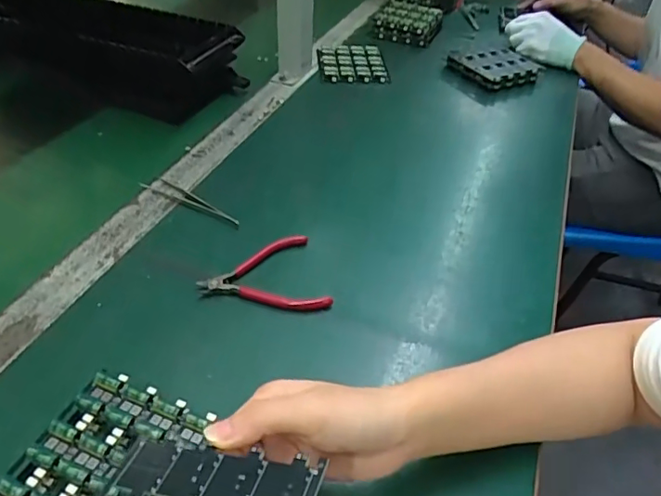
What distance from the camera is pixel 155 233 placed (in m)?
0.540

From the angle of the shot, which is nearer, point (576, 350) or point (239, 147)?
point (576, 350)

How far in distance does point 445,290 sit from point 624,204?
65.3cm

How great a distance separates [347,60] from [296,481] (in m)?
0.738

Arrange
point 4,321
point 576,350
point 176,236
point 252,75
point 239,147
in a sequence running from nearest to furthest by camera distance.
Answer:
point 576,350, point 4,321, point 176,236, point 239,147, point 252,75

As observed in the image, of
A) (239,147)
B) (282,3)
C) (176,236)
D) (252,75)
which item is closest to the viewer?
(176,236)

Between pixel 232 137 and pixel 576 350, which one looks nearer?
pixel 576 350

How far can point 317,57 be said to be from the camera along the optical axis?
0.886 metres

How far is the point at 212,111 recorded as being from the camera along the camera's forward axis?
771 millimetres

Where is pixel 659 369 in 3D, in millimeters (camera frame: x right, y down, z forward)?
(216, 80, 349)

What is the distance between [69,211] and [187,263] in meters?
0.228

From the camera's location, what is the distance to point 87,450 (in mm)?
349

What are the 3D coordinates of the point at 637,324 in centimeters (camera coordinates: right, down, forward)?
(22.9, 5.7, 39.7)

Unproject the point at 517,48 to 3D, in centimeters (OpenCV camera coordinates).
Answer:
(31.5, -33.5, 89.5)

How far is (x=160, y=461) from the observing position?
277 millimetres

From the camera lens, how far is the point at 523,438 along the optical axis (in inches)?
14.34

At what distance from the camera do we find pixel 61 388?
1.366ft

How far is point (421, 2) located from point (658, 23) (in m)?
0.420

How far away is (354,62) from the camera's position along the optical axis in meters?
0.859

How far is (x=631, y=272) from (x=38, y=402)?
4.929 ft

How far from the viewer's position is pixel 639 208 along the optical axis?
0.970 m

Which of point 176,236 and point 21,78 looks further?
point 21,78

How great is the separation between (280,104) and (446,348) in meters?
0.463
